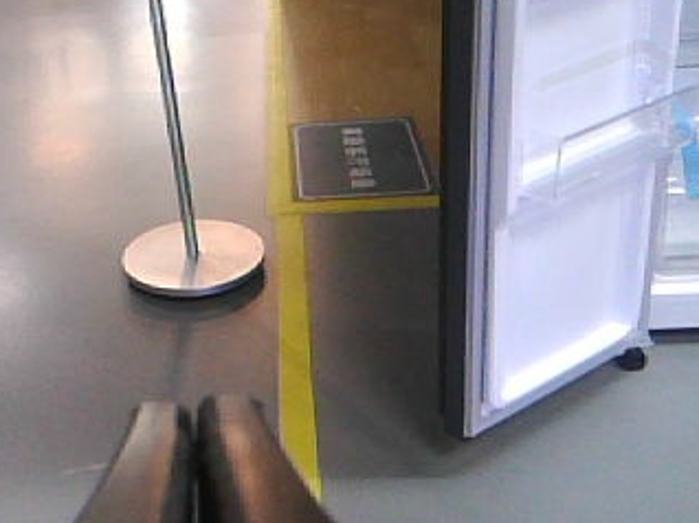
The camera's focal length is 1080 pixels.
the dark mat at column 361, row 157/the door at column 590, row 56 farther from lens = dark mat
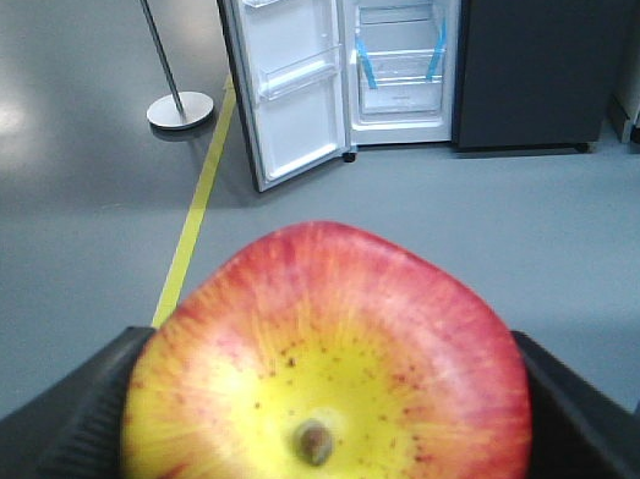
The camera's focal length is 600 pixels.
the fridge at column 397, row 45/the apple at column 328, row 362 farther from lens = fridge
